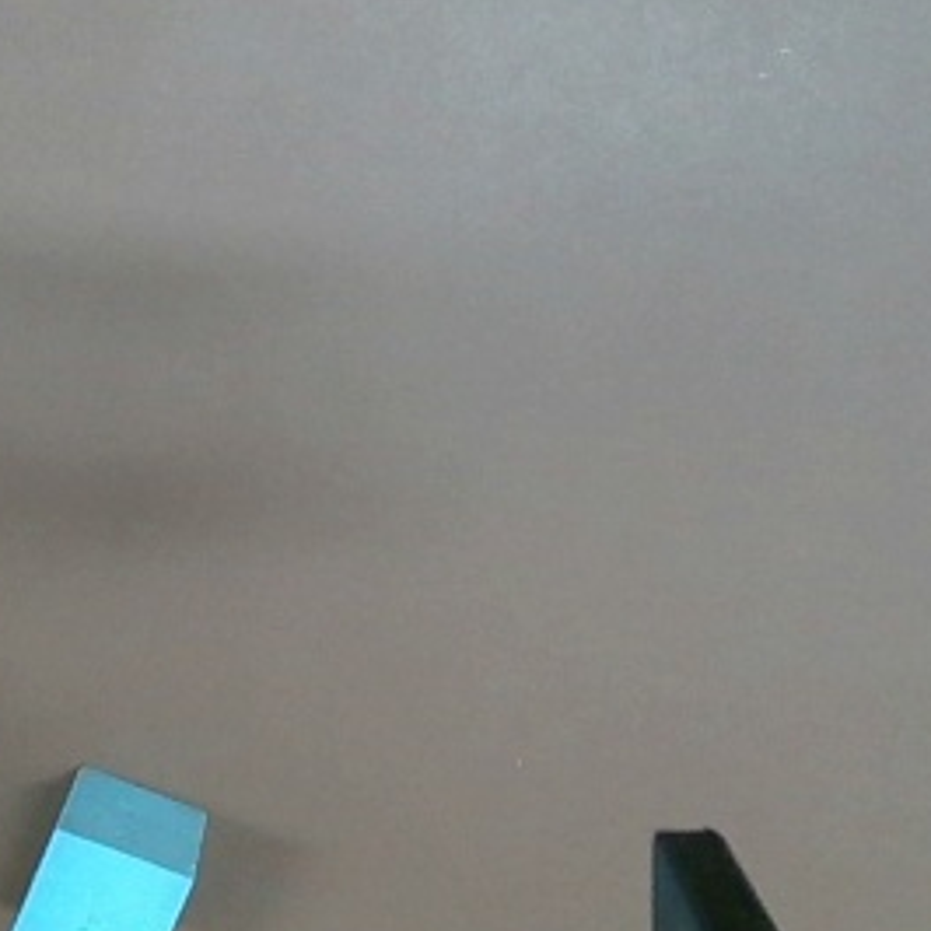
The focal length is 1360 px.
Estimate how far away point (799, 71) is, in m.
0.558
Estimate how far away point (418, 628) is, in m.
0.598
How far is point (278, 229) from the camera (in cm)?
57.0
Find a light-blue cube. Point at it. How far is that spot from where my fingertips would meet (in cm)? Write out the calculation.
Where the fingertips would meet: at (257, 851), depth: about 16.4 cm
Light-blue cube: at (117, 869), depth: about 55.7 cm
Forward = object depth - fingertip depth = 55.7 - 16.4 = 39.3 cm
Right of the fingertips: about -8.4 cm
Down from the fingertips: about 15.1 cm
Straight-line distance = sqrt(forward^2 + right^2 + down^2) = sqrt(39.3^2 + (-8.4)^2 + 15.1^2) = 42.9 cm
